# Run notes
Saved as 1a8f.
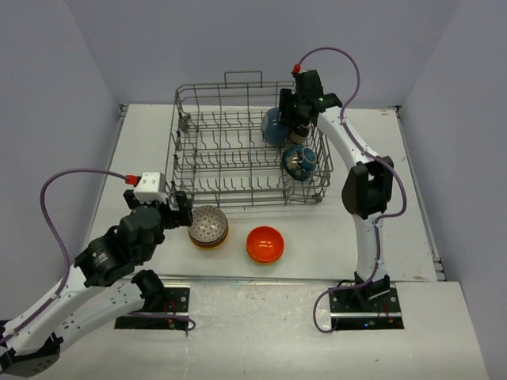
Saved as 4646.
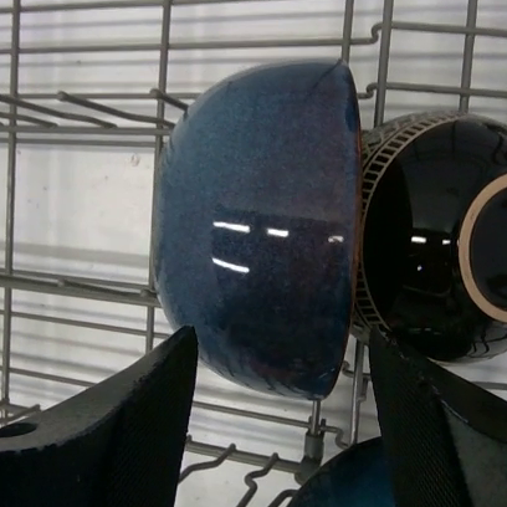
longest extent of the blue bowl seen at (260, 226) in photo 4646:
4.3 in
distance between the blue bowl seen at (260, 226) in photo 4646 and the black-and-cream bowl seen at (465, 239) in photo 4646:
2.8 in
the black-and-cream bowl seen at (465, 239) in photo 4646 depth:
6.5 in
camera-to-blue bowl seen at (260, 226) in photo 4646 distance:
5.7 in
